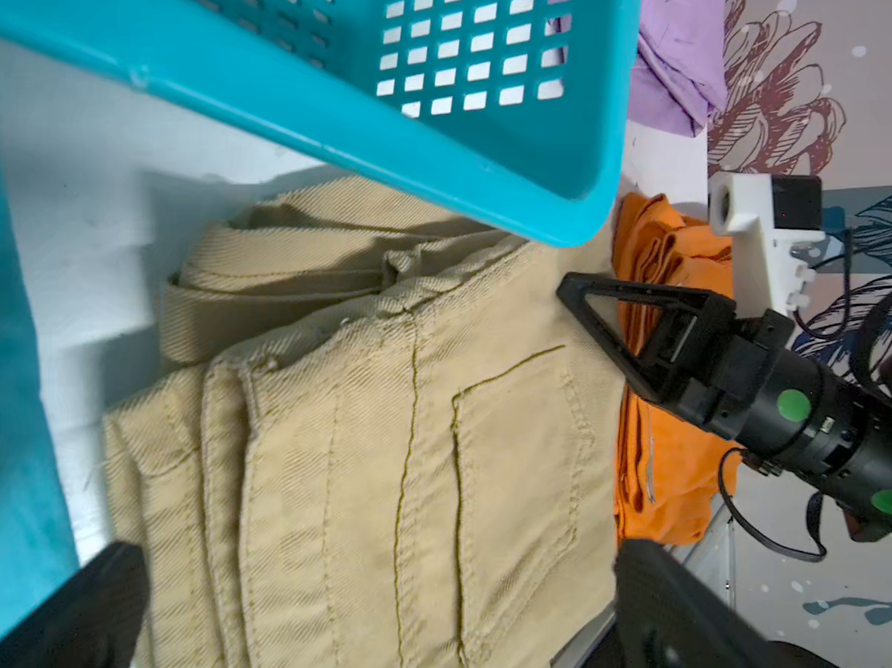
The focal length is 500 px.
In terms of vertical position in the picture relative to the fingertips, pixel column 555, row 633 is further down.
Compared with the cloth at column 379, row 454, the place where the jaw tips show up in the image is lower.
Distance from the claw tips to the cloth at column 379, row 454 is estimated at 4 inches.
